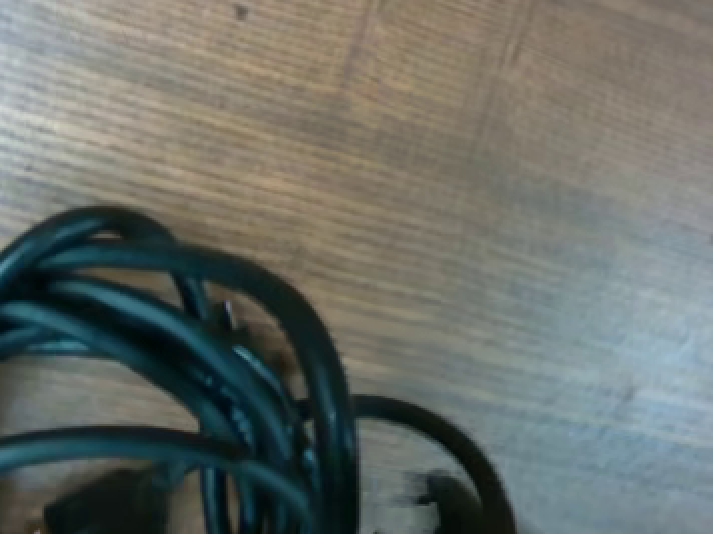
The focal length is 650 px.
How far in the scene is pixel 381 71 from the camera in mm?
156

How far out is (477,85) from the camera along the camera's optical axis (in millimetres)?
163

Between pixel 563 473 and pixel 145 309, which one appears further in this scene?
pixel 563 473

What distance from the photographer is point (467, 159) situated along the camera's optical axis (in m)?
0.165

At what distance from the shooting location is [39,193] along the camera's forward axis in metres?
0.140

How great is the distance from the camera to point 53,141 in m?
0.139

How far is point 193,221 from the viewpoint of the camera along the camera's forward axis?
0.491ft

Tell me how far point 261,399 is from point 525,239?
0.084 m

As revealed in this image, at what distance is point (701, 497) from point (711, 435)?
20 mm

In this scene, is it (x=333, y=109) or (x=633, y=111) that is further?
(x=633, y=111)

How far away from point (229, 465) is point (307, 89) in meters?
0.086

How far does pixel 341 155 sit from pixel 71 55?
0.064 metres

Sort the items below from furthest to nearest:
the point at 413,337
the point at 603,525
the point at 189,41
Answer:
the point at 603,525 → the point at 413,337 → the point at 189,41

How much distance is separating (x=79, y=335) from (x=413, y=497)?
0.102 metres

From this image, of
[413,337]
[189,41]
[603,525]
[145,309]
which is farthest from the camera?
[603,525]

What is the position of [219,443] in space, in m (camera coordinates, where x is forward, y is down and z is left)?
(0.125, 0.034, 0.027)

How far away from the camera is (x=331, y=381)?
123mm

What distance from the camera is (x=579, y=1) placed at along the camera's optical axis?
0.547 ft

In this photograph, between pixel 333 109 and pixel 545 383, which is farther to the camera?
pixel 545 383

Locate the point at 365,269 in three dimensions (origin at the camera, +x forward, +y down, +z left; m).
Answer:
(0.162, 0.001, -0.002)

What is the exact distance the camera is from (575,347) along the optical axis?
0.181m

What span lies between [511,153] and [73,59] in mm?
106

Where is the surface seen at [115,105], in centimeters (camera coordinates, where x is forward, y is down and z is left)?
(14.2, -3.6, 5.4)
